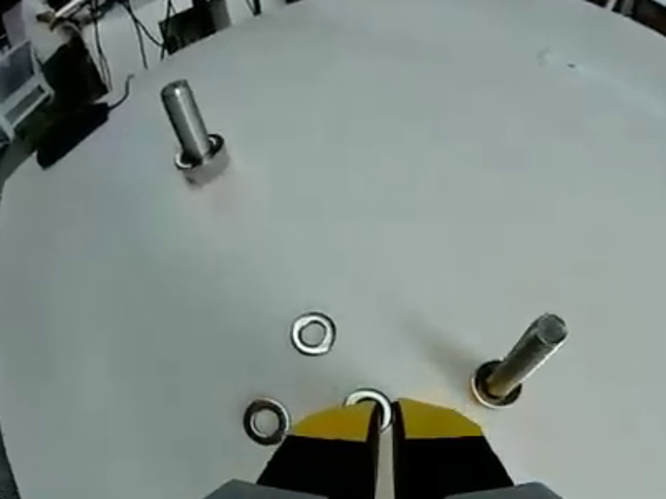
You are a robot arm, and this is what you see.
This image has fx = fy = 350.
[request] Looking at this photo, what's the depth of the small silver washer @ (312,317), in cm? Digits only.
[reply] 14.6
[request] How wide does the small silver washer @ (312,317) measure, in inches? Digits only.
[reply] 0.8
